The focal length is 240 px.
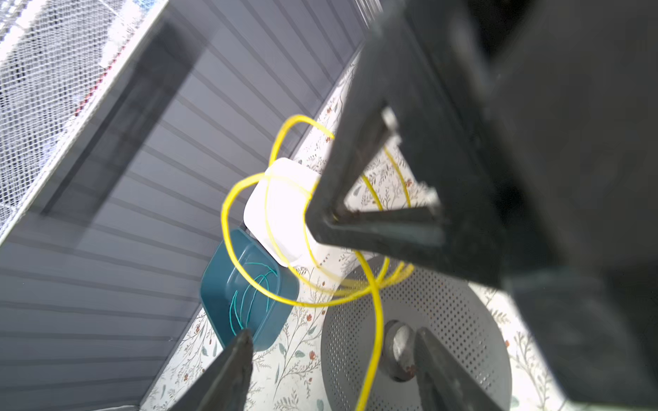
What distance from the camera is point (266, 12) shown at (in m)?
0.517

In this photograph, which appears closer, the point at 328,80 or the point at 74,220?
the point at 74,220

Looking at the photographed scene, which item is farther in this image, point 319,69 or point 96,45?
point 319,69

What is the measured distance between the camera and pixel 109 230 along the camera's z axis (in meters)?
0.482

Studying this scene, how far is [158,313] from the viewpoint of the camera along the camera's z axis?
23.60 inches

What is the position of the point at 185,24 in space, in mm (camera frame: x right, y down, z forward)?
(-265, -314, 444)

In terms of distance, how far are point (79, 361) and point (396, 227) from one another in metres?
0.789

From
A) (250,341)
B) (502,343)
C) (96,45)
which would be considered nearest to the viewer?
(250,341)

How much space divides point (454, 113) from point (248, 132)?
595mm

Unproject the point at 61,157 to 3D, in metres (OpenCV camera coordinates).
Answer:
(-0.351, -0.059, 0.317)

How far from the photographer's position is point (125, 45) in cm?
31.8

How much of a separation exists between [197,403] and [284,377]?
1.319 feet

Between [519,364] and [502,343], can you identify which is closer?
[502,343]

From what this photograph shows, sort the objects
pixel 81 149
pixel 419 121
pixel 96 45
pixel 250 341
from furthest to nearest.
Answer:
pixel 81 149 → pixel 96 45 → pixel 250 341 → pixel 419 121

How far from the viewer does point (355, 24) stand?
0.657 meters

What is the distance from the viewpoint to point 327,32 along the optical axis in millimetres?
615

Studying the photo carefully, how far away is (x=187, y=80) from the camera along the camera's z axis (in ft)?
1.559

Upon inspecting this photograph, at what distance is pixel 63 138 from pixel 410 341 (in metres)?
0.495

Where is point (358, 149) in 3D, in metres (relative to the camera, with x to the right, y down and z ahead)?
(0.009, -0.017, 0.075)

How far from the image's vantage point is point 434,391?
7.9cm

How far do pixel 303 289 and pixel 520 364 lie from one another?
1.044 ft

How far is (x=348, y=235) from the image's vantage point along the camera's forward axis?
0.092 metres

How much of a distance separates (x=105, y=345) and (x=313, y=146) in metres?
0.646
